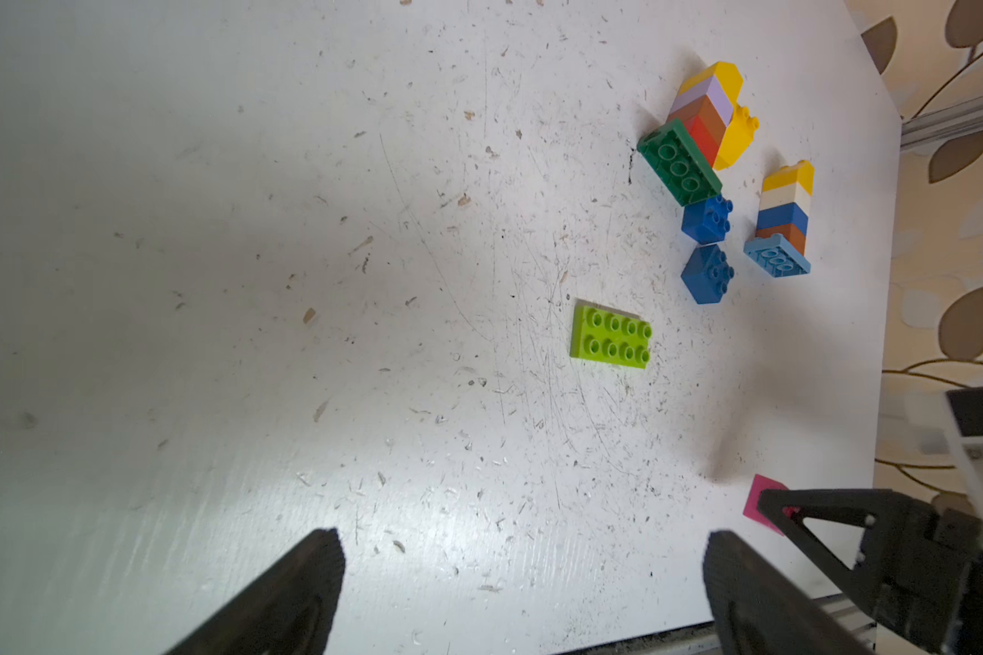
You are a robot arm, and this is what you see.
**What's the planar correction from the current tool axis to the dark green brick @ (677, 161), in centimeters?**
right by 11.1 cm; up by 7.2 cm

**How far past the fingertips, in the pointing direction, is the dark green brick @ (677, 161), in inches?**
approx. 9.3 in

